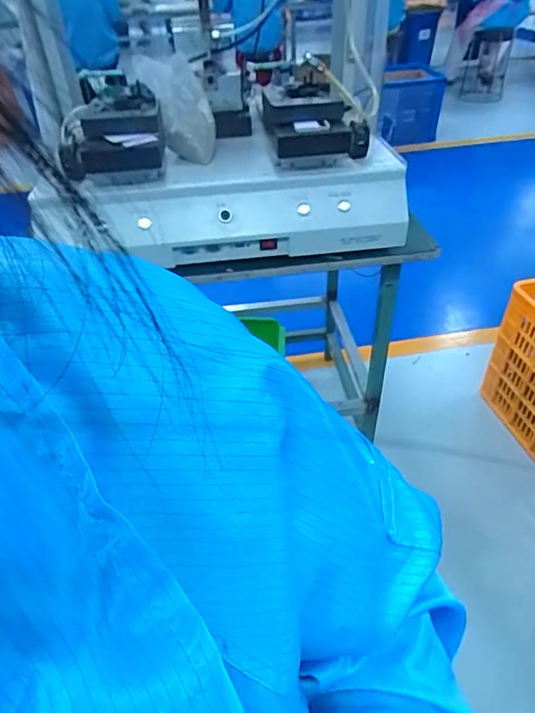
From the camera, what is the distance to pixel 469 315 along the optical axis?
200.2cm

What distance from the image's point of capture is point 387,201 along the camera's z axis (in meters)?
0.839

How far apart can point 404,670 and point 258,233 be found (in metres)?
0.681

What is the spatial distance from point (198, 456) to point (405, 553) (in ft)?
0.509

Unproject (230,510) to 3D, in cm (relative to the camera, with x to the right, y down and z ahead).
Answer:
(-1.4, 6.1, 19.2)

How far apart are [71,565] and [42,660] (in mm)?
29

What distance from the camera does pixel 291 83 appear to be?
2.951 ft

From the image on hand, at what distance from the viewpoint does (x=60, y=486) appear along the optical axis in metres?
0.166

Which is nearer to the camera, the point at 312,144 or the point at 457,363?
the point at 312,144

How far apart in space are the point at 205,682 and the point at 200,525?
5.1 cm

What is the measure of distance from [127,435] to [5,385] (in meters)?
0.044

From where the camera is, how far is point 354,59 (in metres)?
0.986

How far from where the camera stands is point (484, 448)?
1.466m

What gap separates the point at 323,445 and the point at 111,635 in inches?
4.67

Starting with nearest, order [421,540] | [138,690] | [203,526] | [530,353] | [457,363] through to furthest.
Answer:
1. [138,690]
2. [203,526]
3. [421,540]
4. [530,353]
5. [457,363]

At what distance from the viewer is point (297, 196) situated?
0.829 metres

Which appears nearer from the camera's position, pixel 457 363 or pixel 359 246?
pixel 359 246

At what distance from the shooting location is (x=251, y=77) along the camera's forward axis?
0.945 metres

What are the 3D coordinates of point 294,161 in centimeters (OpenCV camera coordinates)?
(4.5, -32.9, 82.6)

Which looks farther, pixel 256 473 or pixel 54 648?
pixel 256 473

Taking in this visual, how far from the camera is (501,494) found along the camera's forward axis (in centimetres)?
136.8

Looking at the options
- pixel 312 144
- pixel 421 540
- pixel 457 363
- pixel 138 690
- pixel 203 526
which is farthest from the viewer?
pixel 457 363

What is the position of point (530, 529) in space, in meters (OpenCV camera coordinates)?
(0.684, 0.451, 1.268)
